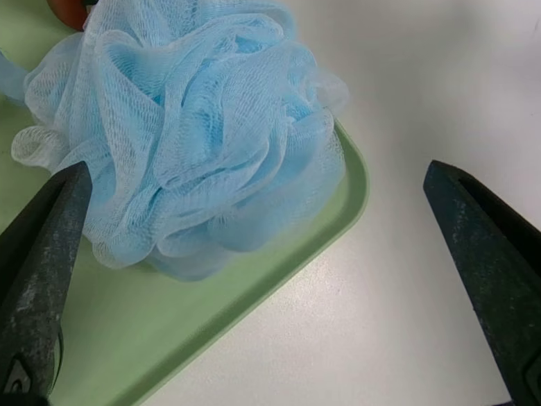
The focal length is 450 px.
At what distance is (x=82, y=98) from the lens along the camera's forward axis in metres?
0.155

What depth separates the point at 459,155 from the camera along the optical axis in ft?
1.073

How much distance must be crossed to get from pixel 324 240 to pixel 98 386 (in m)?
0.154

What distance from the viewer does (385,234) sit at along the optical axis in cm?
30.2

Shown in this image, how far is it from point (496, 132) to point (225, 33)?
25.0 cm

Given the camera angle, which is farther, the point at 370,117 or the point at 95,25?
the point at 370,117

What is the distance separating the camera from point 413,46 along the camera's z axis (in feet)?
1.056

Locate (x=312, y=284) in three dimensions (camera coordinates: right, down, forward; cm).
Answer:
(2.5, 5.0, 28.2)

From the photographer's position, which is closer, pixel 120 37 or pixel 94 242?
pixel 120 37

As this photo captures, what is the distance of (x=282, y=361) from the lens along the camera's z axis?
0.272 m

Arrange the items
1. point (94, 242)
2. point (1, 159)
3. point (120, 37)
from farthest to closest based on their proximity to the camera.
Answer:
point (1, 159)
point (94, 242)
point (120, 37)

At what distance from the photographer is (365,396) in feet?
0.943

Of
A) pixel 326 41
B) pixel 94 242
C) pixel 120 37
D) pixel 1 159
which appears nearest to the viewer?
pixel 120 37

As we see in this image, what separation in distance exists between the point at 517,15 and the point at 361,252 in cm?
22.6

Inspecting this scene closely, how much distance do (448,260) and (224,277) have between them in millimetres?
155

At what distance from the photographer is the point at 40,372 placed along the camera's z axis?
3.21 inches

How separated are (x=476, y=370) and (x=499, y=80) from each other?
0.205 metres

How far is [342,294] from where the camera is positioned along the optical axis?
0.288 meters

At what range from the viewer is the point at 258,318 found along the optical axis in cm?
26.9

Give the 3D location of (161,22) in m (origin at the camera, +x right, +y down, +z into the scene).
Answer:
(-0.039, -0.065, 0.155)

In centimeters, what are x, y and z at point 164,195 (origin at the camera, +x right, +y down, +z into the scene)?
(-4.0, -0.3, 16.7)

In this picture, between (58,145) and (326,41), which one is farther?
(326,41)
